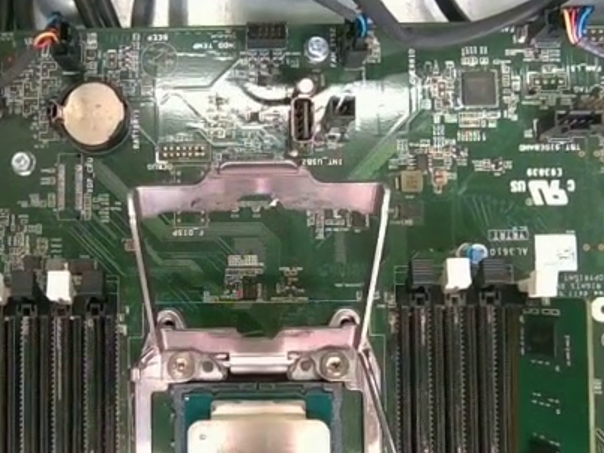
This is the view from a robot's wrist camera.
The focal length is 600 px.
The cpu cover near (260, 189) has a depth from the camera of 0.187 m.
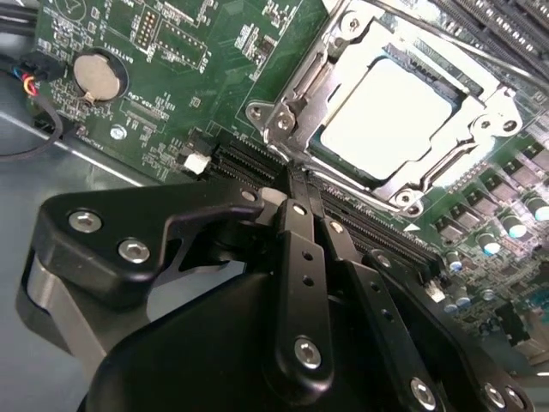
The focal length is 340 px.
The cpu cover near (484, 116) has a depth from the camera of 0.137 m.
